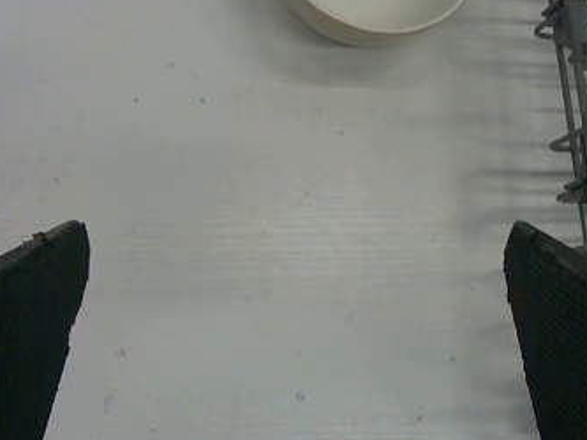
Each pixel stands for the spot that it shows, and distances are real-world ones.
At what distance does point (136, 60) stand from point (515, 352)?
26.2 cm

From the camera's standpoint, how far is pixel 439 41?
407mm

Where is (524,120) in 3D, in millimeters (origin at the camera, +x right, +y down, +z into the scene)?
(141, -61, 409)

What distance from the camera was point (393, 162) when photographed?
15.29 inches

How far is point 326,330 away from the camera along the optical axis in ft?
1.198

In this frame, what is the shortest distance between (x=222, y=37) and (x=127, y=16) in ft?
0.174

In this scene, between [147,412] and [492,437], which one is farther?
[492,437]

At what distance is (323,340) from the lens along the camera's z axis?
0.364 m

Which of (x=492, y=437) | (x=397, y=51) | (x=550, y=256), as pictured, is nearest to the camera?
(x=550, y=256)

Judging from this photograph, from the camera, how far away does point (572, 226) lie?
40.3 cm

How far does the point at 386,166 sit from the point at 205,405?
0.159 m

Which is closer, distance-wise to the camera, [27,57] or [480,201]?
[27,57]

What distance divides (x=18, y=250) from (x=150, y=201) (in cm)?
23.2

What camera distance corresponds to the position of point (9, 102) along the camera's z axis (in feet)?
1.166

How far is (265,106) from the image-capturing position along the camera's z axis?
0.380m

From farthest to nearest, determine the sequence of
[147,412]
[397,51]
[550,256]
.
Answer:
1. [397,51]
2. [147,412]
3. [550,256]

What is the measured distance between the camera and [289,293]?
365mm

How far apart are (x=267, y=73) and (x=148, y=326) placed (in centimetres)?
15.0

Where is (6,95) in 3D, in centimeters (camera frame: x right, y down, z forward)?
(-14.8, -6.4, 35.5)

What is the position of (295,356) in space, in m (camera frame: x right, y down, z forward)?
(0.001, 0.069, 0.360)

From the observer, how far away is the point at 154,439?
0.341 meters

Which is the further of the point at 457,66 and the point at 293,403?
the point at 457,66

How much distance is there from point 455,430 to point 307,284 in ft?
0.359
